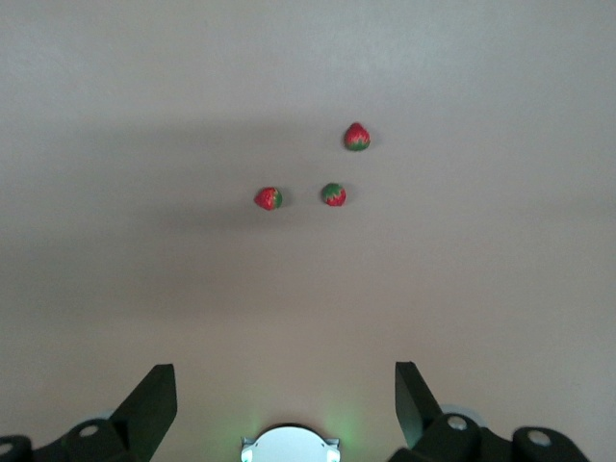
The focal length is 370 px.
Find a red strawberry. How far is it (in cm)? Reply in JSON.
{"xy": [356, 137], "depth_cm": 49.1}
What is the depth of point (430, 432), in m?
0.102
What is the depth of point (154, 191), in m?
0.543
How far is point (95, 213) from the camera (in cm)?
55.7
